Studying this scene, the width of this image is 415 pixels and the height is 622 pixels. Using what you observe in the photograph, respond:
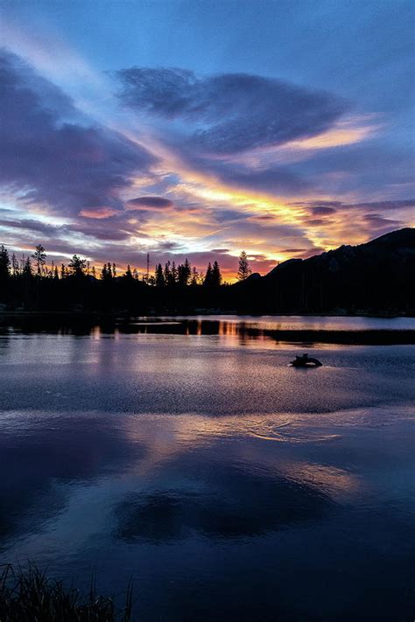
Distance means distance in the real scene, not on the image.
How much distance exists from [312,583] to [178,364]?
2752 cm

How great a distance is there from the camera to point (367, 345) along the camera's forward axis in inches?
2031

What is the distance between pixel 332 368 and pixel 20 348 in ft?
93.9

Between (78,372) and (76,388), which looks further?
(78,372)

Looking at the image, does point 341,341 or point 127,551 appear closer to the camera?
point 127,551

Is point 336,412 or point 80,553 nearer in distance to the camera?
point 80,553

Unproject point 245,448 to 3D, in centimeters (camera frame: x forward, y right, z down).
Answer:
(1438, 120, 433)

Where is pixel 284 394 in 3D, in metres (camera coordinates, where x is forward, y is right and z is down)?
(23.41, 3.98, 4.31)

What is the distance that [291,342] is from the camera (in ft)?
185

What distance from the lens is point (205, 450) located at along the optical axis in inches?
556

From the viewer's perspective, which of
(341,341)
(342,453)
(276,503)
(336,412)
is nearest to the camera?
(276,503)

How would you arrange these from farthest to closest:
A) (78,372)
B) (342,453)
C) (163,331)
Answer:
(163,331) > (78,372) > (342,453)

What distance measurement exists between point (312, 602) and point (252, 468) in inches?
216

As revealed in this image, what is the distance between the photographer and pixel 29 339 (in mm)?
52656

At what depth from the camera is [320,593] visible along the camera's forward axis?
7.35 metres

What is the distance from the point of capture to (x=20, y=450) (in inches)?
545

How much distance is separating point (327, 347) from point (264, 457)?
37.8 meters

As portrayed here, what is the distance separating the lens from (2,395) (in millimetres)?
21953

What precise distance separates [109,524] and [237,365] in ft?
84.9

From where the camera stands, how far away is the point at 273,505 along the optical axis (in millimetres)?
10352

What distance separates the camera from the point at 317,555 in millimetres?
8375

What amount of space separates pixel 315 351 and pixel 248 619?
4075 cm

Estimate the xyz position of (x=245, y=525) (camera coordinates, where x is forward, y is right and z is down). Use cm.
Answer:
(950, 79, 447)
